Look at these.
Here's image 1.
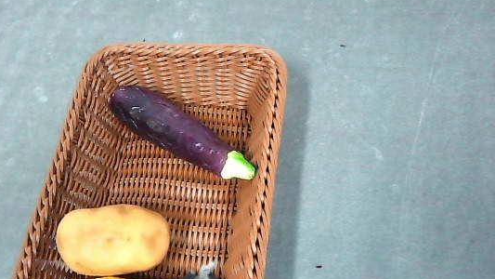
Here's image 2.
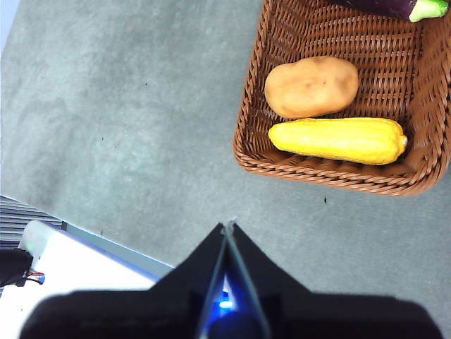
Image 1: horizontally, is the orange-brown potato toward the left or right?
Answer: left
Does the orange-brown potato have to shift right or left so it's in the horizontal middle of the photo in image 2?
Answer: left
